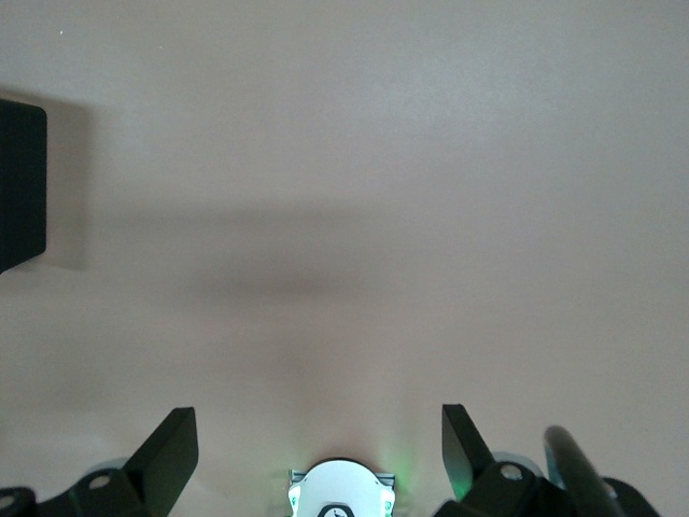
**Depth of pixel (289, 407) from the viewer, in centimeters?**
Measured from the camera, pixel (289, 407) is 71.4 cm away.

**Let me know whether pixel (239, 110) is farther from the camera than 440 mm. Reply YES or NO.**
YES.

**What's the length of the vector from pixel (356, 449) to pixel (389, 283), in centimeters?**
The real-world distance between pixel (356, 449) and pixel (389, 283) is approximately 31.3 cm.

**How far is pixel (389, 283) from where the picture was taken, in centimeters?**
In camera coordinates, pixel (389, 283) has a depth of 64.0 cm.

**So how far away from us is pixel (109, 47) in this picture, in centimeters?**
The camera sees pixel (109, 47) at a depth of 57.4 cm.

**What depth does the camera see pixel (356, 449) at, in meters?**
Pixel (356, 449) lies at roughly 0.728 m from the camera.

